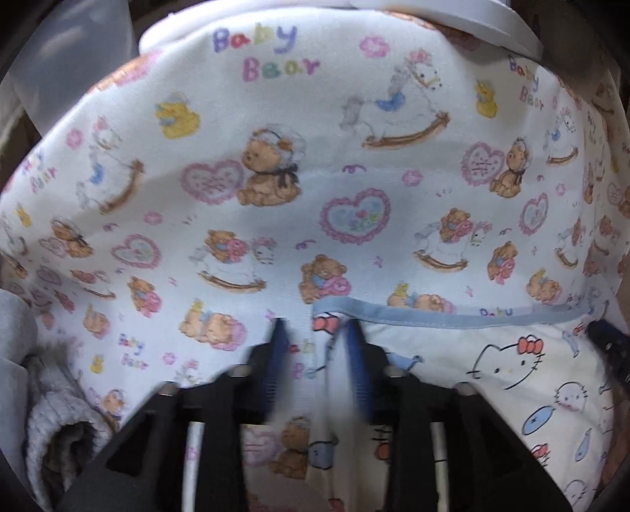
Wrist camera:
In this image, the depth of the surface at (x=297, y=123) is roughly 3.2 in.
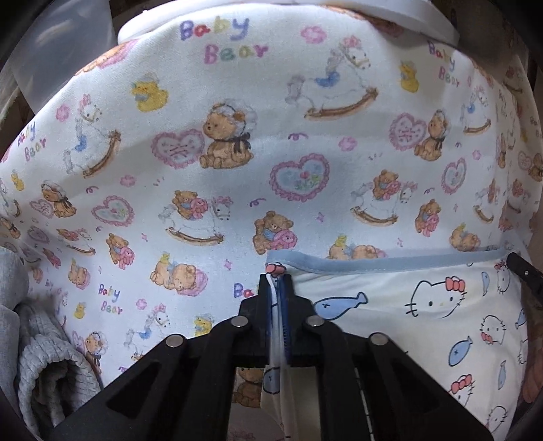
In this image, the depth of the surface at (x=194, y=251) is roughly 5.7 in.
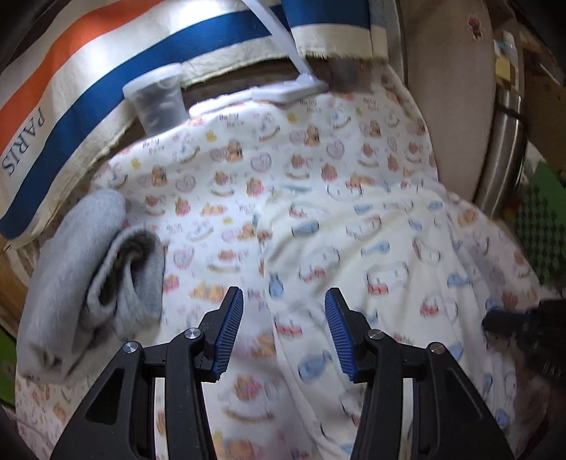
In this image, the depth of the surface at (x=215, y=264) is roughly 9.7 in.
